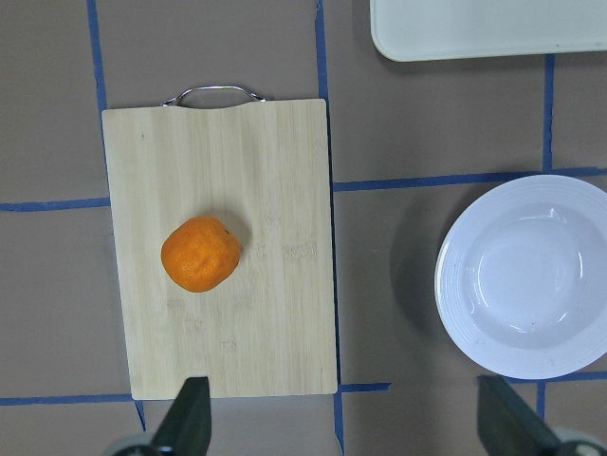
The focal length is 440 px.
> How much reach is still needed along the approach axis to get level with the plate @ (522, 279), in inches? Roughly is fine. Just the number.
13
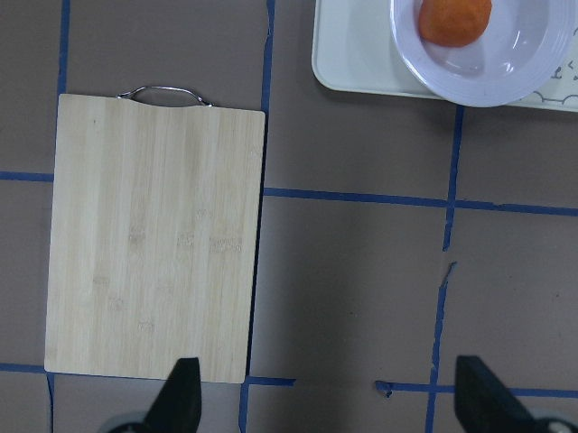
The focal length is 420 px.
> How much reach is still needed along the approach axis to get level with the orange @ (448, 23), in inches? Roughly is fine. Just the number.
13
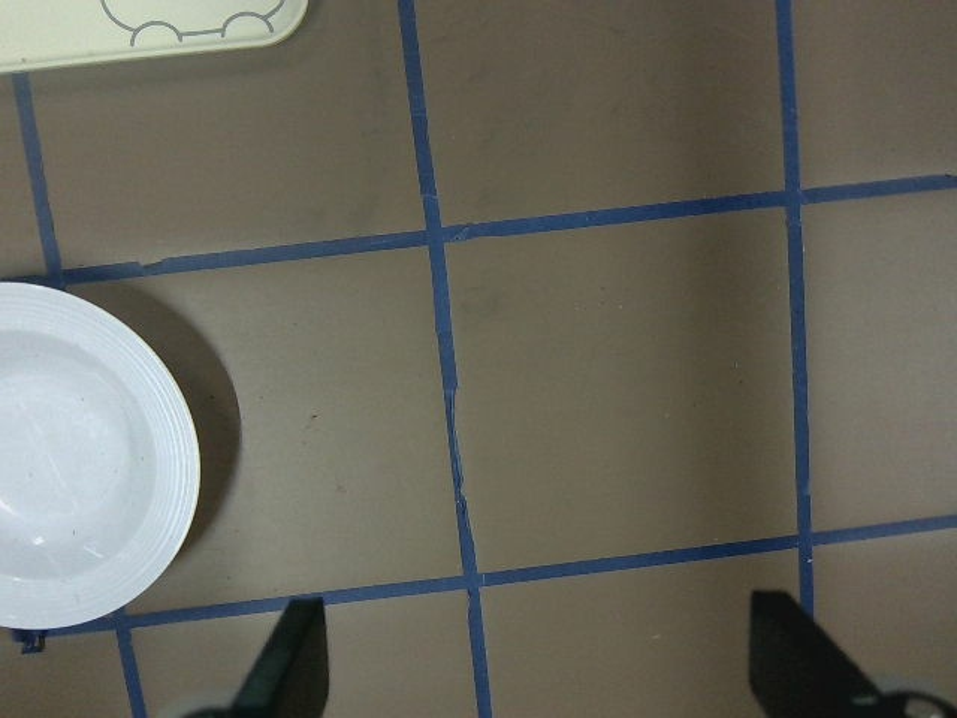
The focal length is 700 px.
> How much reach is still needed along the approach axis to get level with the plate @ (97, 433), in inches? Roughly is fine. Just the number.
12
